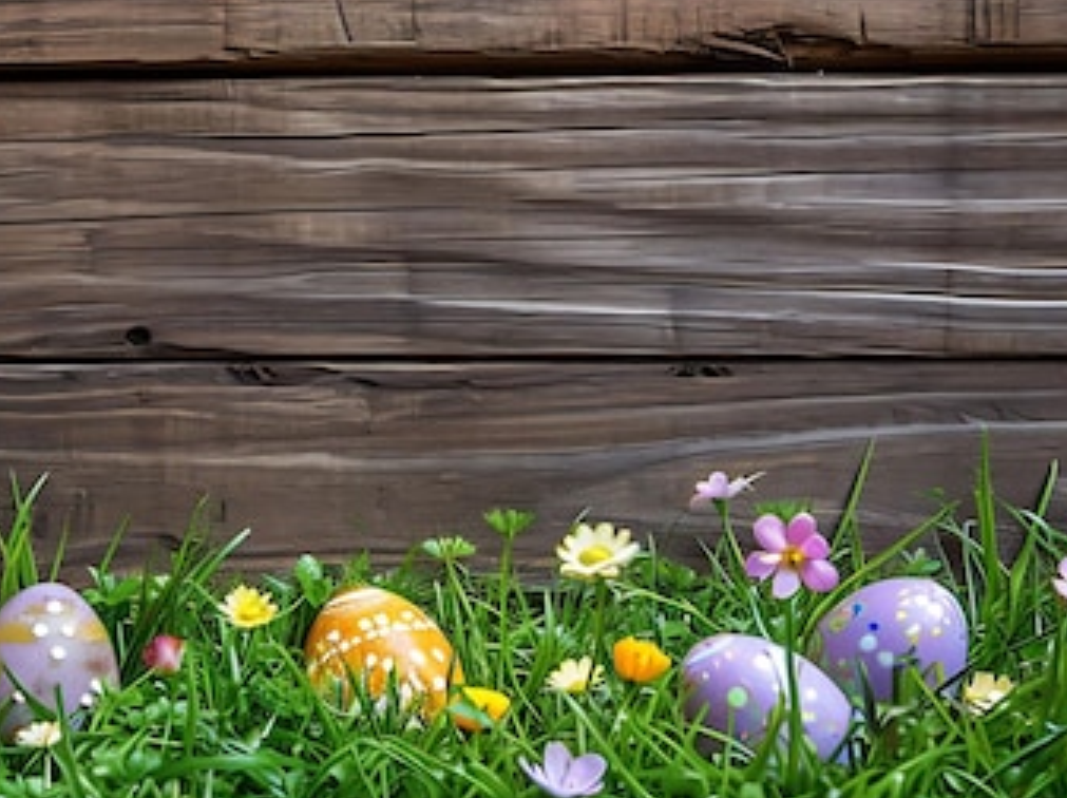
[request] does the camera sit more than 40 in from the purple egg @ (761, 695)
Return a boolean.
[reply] false
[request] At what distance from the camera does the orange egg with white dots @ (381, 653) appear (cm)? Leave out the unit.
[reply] 71.7
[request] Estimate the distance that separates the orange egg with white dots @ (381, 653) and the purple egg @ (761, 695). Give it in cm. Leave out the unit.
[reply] 11.2
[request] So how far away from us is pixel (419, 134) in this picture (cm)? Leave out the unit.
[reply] 80.8
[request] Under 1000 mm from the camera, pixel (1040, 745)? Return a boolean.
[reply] true
